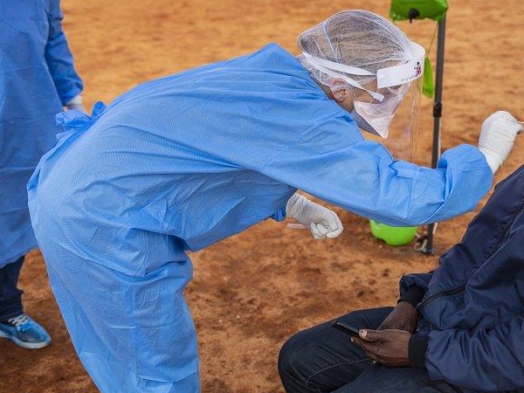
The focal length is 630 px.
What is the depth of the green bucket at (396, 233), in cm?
450.0
